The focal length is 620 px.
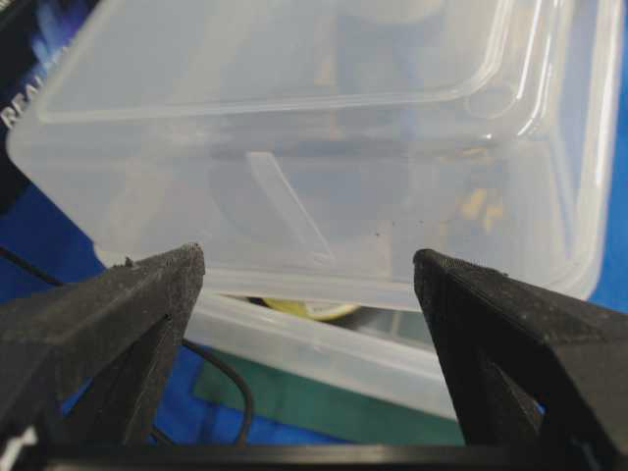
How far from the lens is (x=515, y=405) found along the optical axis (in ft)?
0.413

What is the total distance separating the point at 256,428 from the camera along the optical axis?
0.995 ft

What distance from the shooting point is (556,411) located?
8.8cm

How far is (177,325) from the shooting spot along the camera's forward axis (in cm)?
14.6

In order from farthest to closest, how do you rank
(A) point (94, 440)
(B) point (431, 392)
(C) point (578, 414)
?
(B) point (431, 392) > (A) point (94, 440) > (C) point (578, 414)

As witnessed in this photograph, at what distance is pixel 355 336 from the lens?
245 millimetres

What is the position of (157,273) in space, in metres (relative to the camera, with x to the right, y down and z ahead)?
(-0.031, 0.009, 0.131)

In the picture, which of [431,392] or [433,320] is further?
[431,392]

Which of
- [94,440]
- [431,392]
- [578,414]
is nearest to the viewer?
[578,414]

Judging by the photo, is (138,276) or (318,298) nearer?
(138,276)

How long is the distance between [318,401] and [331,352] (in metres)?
0.065

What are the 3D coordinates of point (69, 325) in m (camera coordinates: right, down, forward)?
(-0.037, 0.015, 0.099)

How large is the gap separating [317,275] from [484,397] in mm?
158

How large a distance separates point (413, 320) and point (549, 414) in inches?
9.22

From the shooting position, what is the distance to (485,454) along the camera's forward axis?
9.0 centimetres

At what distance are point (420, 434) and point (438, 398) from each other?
1.18 inches

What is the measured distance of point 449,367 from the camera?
0.137 meters

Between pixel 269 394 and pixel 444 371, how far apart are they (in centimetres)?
18.3

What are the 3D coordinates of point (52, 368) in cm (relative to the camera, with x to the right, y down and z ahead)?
(-3.6, 2.0, 9.0)

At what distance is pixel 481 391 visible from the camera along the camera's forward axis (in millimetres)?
129

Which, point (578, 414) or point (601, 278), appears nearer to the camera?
point (578, 414)

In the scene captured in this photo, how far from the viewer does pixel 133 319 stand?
0.117 m

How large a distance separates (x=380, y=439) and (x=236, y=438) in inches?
2.72
